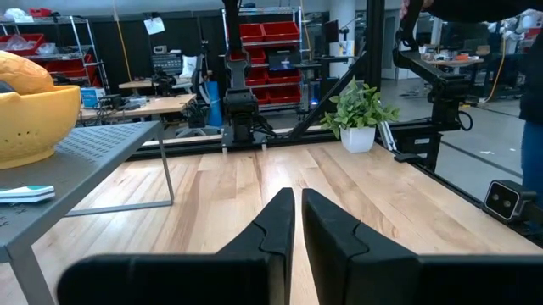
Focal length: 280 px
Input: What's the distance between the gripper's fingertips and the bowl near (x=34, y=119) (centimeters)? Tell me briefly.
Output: Roughly 28.2 cm.
